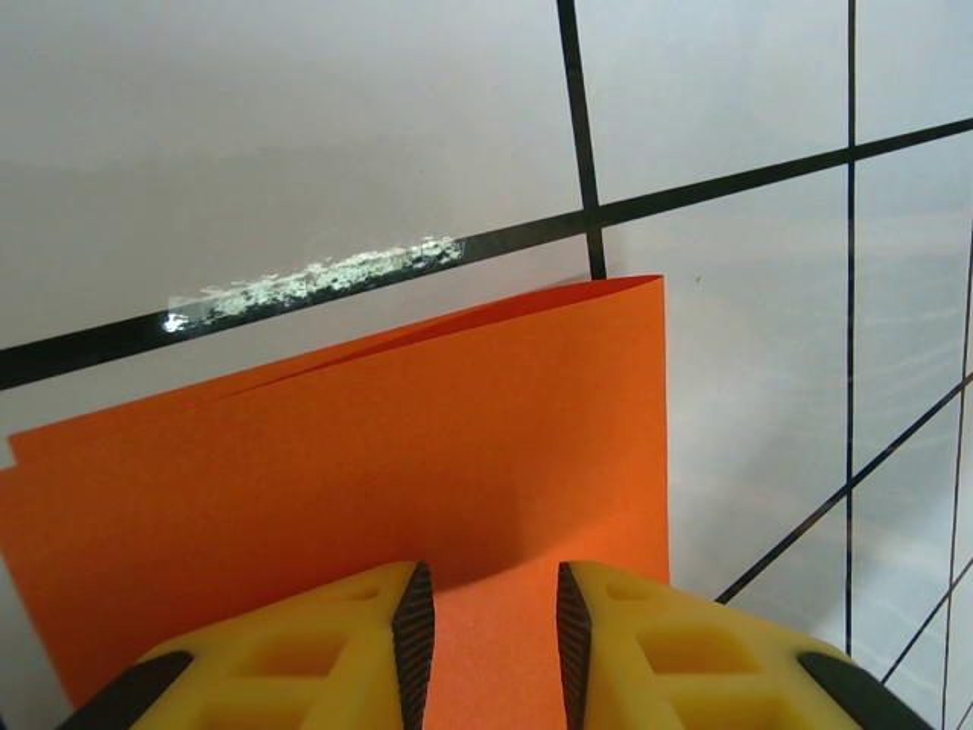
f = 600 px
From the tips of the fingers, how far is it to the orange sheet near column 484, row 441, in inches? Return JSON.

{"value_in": 0.9}

